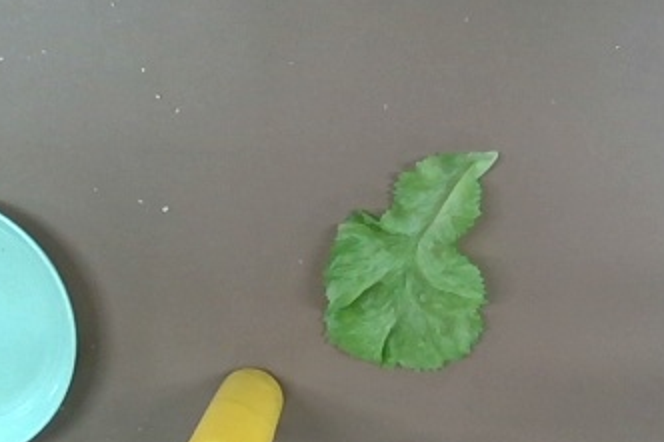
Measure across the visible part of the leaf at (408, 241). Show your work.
Real span ≈ 14.2 cm
Opposite edges: (398, 365), (415, 166)
Apparent span = √((415 - 398)² + (365 - 166)²) = 200 px
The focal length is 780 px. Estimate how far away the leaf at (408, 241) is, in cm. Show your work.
Distance = focal length · real span / apparent span = 780 · 14.2 / 200 = 55.4 cm
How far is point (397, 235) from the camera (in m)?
0.535
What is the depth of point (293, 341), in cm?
55.9
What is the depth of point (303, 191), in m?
0.538
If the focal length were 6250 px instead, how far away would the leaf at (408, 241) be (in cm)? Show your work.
Distance = focal length · real span / apparent span = 6250 · 14.2 / 200 = 443.8 cm
